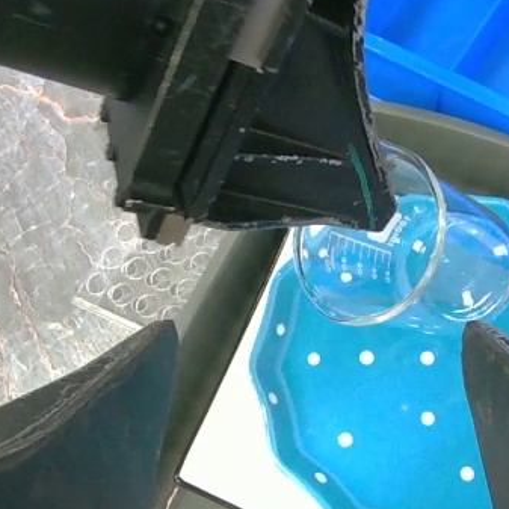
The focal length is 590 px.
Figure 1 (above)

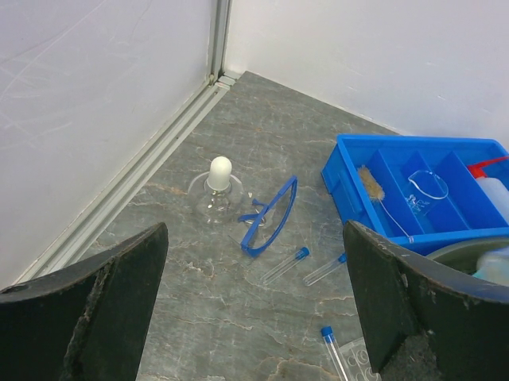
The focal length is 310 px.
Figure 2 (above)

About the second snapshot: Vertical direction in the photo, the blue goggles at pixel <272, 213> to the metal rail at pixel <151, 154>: up.
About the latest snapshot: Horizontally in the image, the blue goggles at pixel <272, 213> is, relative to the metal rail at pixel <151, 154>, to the right.
